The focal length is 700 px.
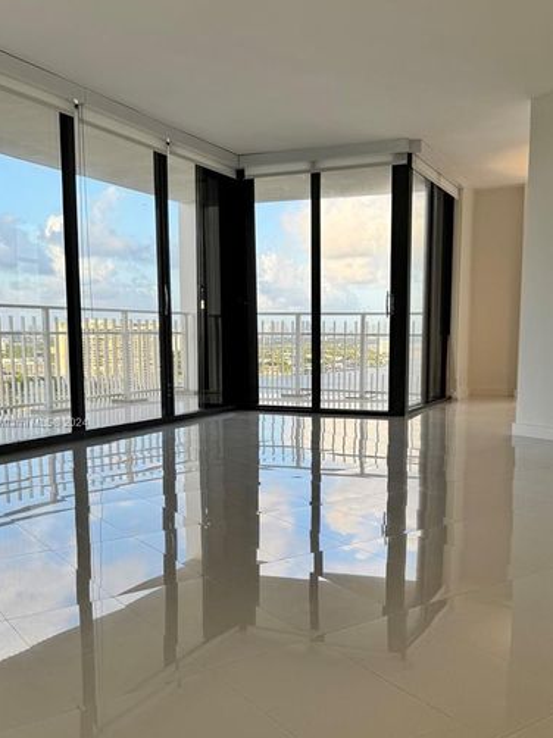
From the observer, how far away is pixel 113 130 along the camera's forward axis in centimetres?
563

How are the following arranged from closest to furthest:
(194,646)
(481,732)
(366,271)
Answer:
1. (481,732)
2. (194,646)
3. (366,271)

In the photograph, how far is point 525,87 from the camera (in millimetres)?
5008

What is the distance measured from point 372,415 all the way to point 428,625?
4.90 meters

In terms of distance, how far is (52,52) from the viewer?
15.0 ft

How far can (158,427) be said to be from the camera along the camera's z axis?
6.16 meters

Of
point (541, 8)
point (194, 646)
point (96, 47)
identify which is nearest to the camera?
point (194, 646)

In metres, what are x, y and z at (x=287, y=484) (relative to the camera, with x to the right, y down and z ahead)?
(0.06, 0.64, 3.82)

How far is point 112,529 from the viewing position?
2.96 metres

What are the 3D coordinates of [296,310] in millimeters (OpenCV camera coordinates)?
(210, -586, 7266)

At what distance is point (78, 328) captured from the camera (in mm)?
5312

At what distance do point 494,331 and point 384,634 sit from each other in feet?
23.8

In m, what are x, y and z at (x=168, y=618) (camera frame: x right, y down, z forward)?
(-0.32, 0.73, 2.03)

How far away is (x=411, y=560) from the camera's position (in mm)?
2501

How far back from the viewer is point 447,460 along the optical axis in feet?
14.8

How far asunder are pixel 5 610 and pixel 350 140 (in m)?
5.46

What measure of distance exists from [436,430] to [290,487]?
2.53m

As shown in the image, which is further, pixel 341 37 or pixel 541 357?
pixel 541 357

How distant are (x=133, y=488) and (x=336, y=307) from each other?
3.82m

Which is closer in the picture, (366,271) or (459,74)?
(459,74)

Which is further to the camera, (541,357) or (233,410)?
(233,410)

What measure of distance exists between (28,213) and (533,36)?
346 centimetres

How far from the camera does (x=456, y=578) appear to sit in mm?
2300
